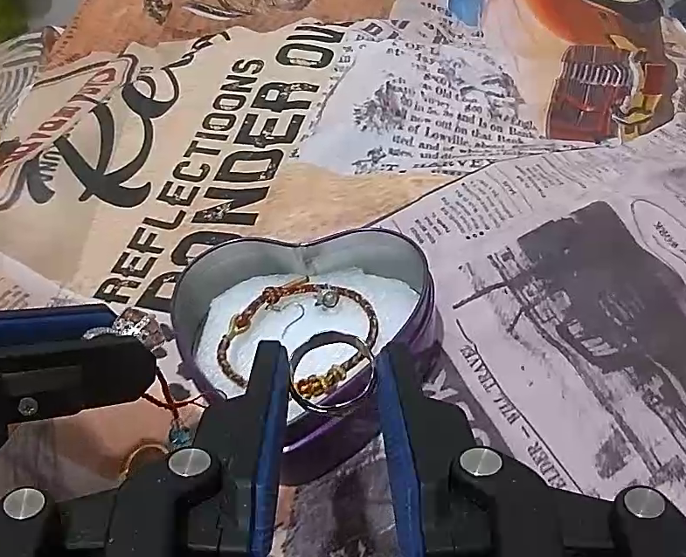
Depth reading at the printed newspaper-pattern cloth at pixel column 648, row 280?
21.3 centimetres

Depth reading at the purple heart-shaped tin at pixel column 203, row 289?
21.9 centimetres

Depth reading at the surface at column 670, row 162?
27.9 centimetres

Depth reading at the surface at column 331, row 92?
34.1 centimetres

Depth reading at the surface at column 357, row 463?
17.9 centimetres

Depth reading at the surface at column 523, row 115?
33.6 centimetres

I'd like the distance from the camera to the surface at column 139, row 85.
37.3 centimetres

